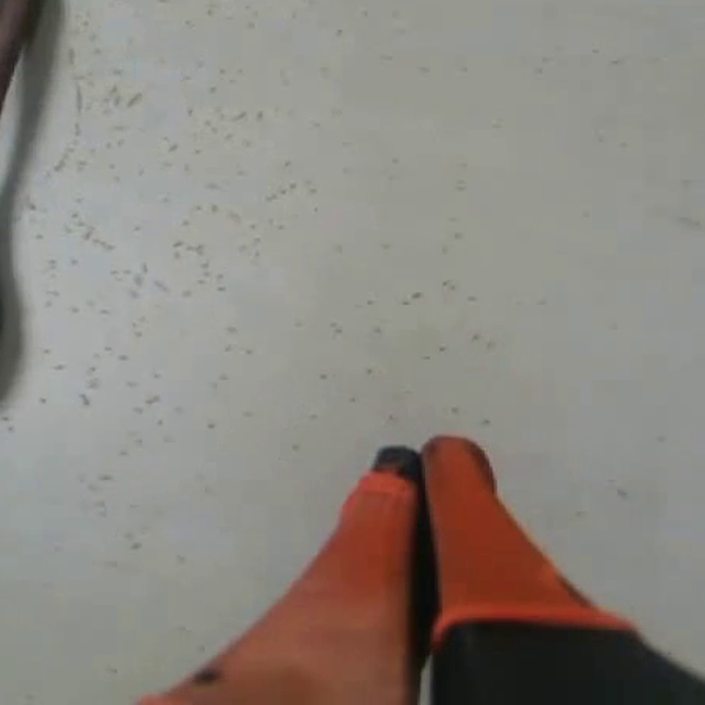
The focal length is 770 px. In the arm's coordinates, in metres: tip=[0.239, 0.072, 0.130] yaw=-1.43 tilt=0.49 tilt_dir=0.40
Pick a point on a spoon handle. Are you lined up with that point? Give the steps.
Spoon handle: pixel (19, 2)
Going straight down, the gripper lands at: (466, 445)
Error right in the image ≈ -0.177 m
Error up in the image ≈ 0.165 m
Image right, in the arm's axes = (cos(yaw), sin(yaw)) = (cos(-1.43), sin(-1.43)) = (0.140, -0.990)
Image up, in the arm's axes = (-sin(yaw), cos(yaw)) = (0.990, 0.140)
Move = error right × image right + error up × image up = -0.177 × (0.140, -0.990) + 0.165 × (0.990, 0.140) = (0.139, 0.198) m
Target = tip + move = (0.239, 0.072) + (0.139, 0.198) = (0.378, 0.270) m
Distance to move = √(0.139² + 0.198²) = 0.242 m
Lined up (within 0.02 m)? 0.242 ≥ 0.02, so no
